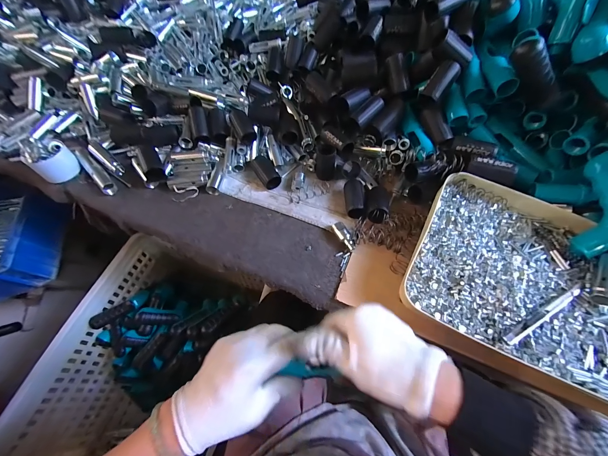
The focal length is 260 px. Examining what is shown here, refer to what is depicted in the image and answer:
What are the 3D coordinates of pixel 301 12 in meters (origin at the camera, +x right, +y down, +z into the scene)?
(-0.005, -0.528, 0.645)

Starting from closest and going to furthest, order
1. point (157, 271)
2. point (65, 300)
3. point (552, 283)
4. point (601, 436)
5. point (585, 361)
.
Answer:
1. point (601, 436)
2. point (585, 361)
3. point (552, 283)
4. point (157, 271)
5. point (65, 300)

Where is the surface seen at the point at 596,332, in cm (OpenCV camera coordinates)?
(34.5, 12.4, 31.0)

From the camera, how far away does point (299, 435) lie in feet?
1.32

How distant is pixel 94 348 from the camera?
705 millimetres

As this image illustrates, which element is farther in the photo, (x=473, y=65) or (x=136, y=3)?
(x=136, y=3)

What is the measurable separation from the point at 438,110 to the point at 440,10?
0.503ft

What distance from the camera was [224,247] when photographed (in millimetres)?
425

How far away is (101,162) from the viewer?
1.600ft

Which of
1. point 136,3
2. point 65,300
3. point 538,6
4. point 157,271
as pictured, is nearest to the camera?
point 538,6

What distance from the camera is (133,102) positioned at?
1.812 ft

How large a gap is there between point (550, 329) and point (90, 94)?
34.49 inches

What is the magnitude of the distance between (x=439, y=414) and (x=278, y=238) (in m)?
0.30

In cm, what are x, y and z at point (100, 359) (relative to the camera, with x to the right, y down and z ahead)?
(-56.8, 36.7, 73.4)

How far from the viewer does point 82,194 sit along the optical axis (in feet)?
1.61

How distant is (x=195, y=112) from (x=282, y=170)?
19.9cm

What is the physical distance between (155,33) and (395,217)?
0.71 metres

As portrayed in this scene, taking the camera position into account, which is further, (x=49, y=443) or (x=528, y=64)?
(x=49, y=443)

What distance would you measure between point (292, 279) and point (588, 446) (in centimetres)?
31.1

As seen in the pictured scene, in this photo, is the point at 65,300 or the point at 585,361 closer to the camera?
the point at 585,361

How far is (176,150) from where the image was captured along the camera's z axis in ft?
1.71

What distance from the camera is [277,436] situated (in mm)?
403

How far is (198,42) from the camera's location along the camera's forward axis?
0.64m
